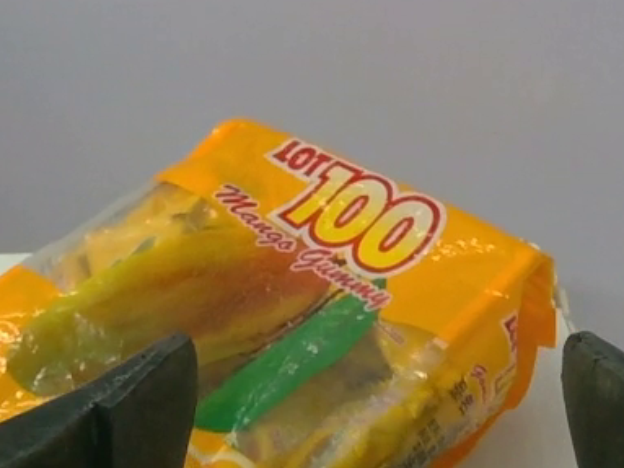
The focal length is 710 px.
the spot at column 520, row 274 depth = 18.8 centimetres
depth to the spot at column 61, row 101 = 46.5 centimetres
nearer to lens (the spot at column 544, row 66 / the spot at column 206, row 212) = the spot at column 206, row 212
